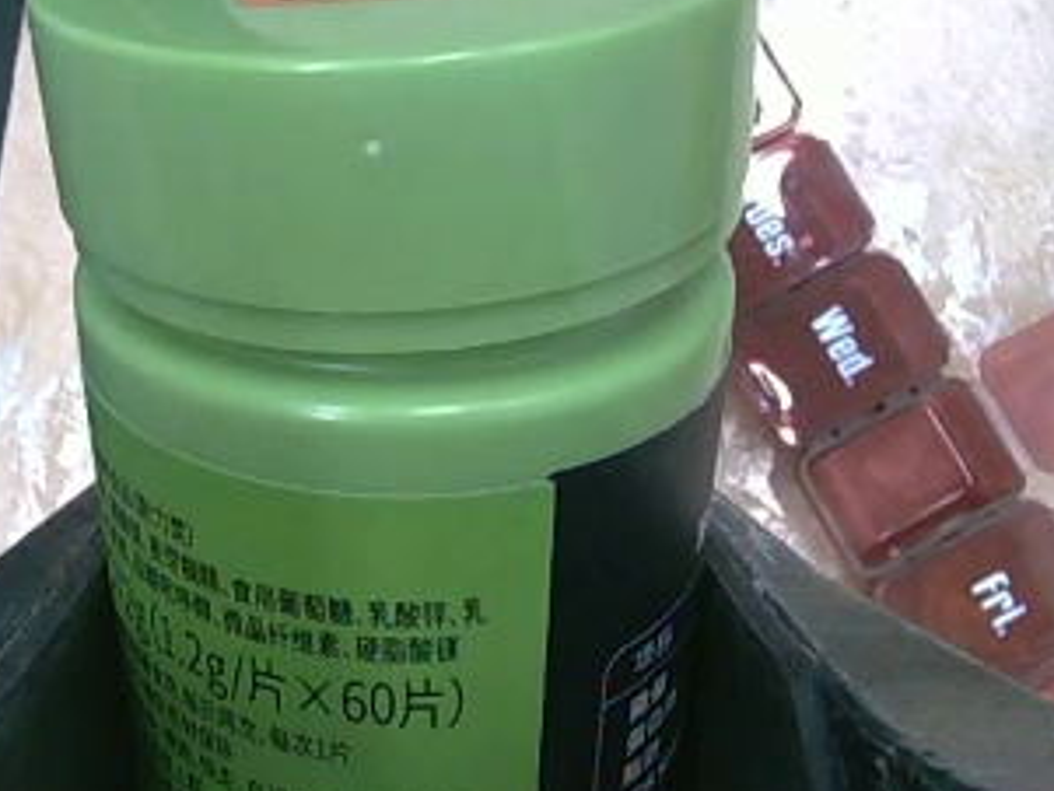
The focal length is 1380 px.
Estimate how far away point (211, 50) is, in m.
0.076
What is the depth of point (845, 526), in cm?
27.2
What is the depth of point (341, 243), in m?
0.078
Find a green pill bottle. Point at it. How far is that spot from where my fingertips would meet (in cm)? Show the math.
Where the fingertips would meet: at (410, 495), depth: about 14.9 cm
Green pill bottle: at (400, 134), depth: about 7.5 cm
Ahead = object depth - fingertip depth = 7.5 - 14.9 = -7.4 cm
Right of the fingertips: about 0.0 cm
Down from the fingertips: about -2.8 cm
Distance = sqrt(ahead^2 + right^2 + down^2) = sqrt((-7.4)^2 + 0.0^2 + (-2.8)^2) = 7.9 cm
